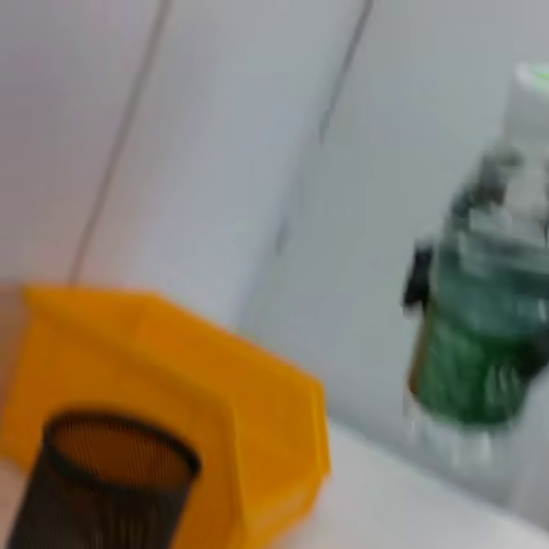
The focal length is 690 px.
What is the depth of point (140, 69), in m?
0.526
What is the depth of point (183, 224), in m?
0.684
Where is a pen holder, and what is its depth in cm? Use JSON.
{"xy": [103, 480], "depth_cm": 32.0}
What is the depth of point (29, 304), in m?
0.493
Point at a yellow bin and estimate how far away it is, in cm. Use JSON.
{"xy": [173, 378], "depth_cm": 44.9}
